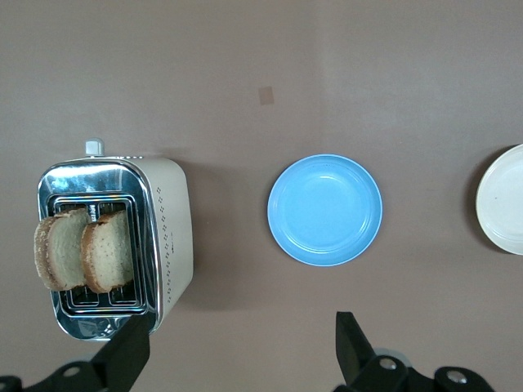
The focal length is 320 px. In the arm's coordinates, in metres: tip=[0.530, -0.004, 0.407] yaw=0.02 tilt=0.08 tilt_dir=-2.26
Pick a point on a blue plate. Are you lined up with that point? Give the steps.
Blue plate: pixel (326, 209)
Where the gripper would land: (270, 200)
Offset right in the image: about 0.099 m
Offset up in the image: about -0.019 m
Image right, in the arm's axes = (cos(yaw), sin(yaw)) = (cos(0.02), sin(0.02)) = (1.000, 0.020)
Image up, in the arm's axes = (-sin(yaw), cos(yaw)) = (-0.020, 1.000)
Move = offset right * image right + offset up * image up = 0.099 * (1.000, 0.020) + (-0.019) * (-0.020, 1.000) = (0.099, -0.017) m
New position = tip + move = (0.530, -0.004) + (0.099, -0.017) = (0.629, -0.021) m
Length of the move = sqrt(0.099^2 + (-0.017)^2) = 0.100 m
Lined up (within 0.02 m)? 0.100 >= 0.02, so no
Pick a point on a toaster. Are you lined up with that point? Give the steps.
Toaster: pixel (167, 237)
Where the gripper would land: (270, 200)
Offset right in the image: about -0.143 m
Offset up in the image: about -0.033 m
Image right, in the arm's axes = (cos(yaw), sin(yaw)) = (cos(0.02), sin(0.02)) = (1.000, 0.020)
Image up, in the arm's axes = (-sin(yaw), cos(yaw)) = (-0.020, 1.000)
Move = offset right * image right + offset up * image up = -0.143 * (1.000, 0.020) + (-0.033) * (-0.020, 1.000) = (-0.142, -0.036) m
New position = tip + move = (0.530, -0.004) + (-0.142, -0.036) = (0.388, -0.040) m
Length of the move = sqrt((-0.142)^2 + (-0.036)^2) = 0.146 m
Lined up (within 0.02 m)? 0.146 >= 0.02, so no
